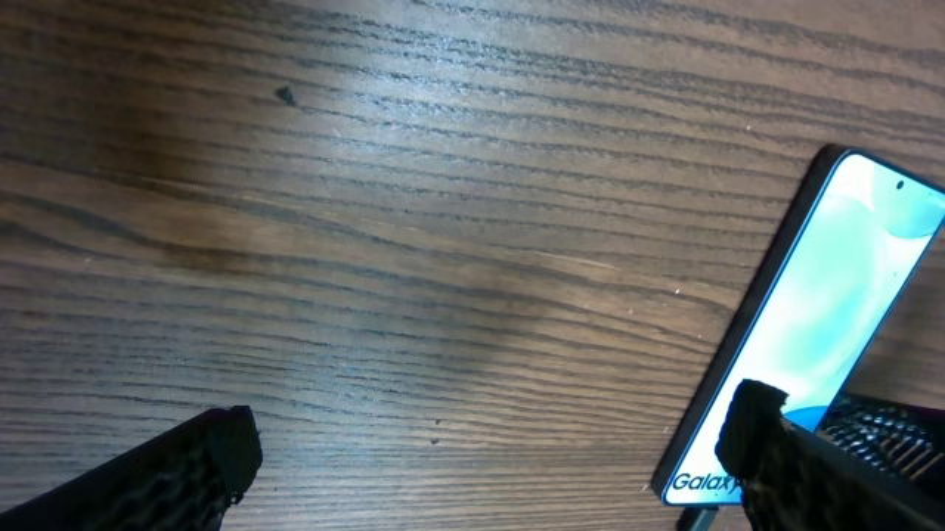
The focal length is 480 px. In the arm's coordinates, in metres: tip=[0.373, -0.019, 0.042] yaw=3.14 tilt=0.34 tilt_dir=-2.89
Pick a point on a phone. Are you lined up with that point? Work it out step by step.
Phone: at (861, 223)
Spot straight below the gripper: (413, 322)
Offset right in the image ≈ 0.167 m
Offset up in the image ≈ 0.018 m
Image right, in the arm's axes = (cos(yaw), sin(yaw)) = (cos(3.14), sin(3.14)) = (-1.000, 0.002)
Image up, in the arm's axes = (-sin(yaw), cos(yaw)) = (-0.002, -1.000)
Move = offset right × image right + offset up × image up = 0.167 × (-1.000, 0.002) + 0.018 × (-0.002, -1.000) = (-0.167, -0.018) m
Target = tip + move = (0.373, -0.019) + (-0.167, -0.018) = (0.206, -0.037) m
Length of the move = √((-0.167)² + (-0.018)²) = 0.168 m
Lined up (within 0.02 m)? 0.168 ≥ 0.02, so no
